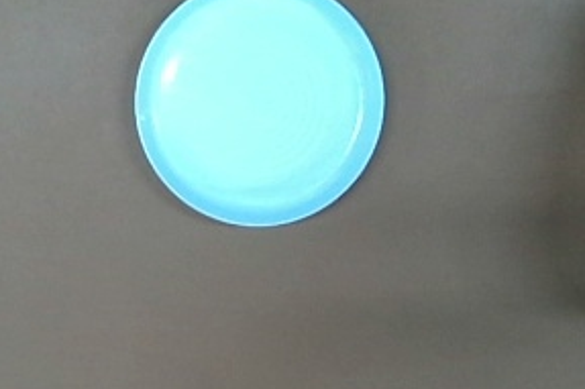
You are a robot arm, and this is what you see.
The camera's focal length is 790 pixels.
how wide would u say the blue plate is Answer: 186 millimetres.
How far back from the lens is the blue plate? Answer: 600 millimetres.
